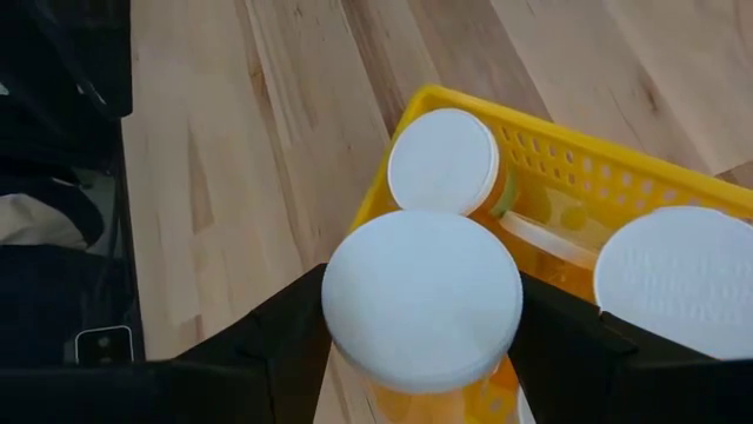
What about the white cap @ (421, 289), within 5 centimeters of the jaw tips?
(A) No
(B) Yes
(B)
